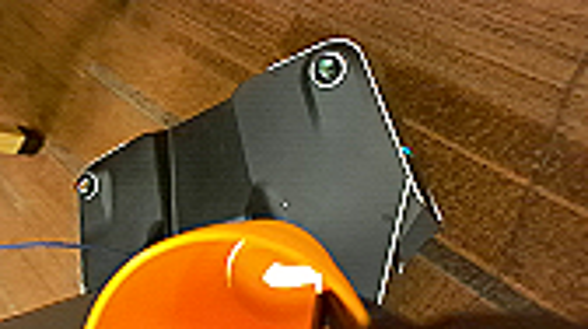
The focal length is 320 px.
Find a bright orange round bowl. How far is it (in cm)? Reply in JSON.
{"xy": [218, 274], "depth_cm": 15.1}
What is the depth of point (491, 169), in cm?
63.0
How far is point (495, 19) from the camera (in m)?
0.649
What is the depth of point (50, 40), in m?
1.152
